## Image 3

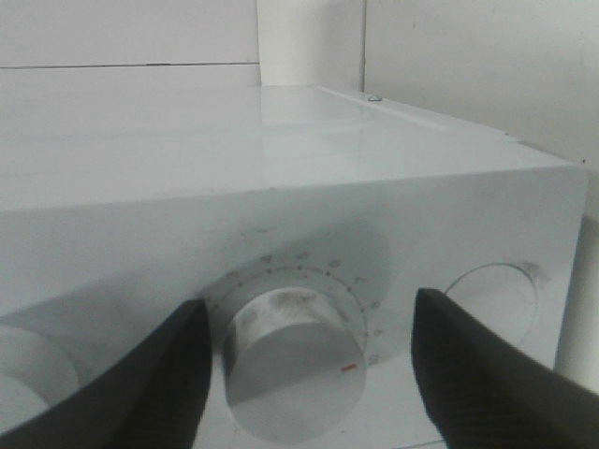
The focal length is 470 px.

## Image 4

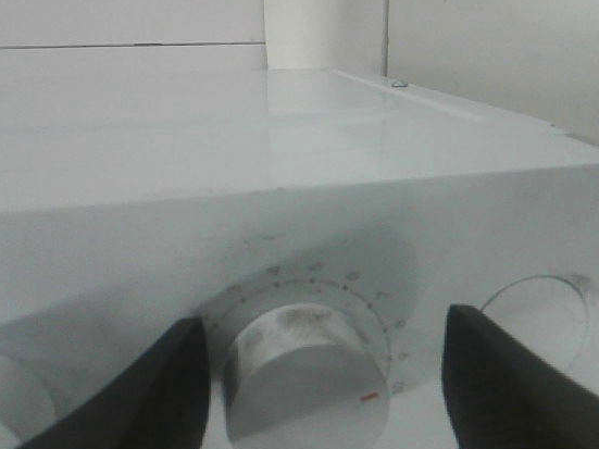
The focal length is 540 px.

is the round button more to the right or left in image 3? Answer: right
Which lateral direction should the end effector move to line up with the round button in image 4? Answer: right
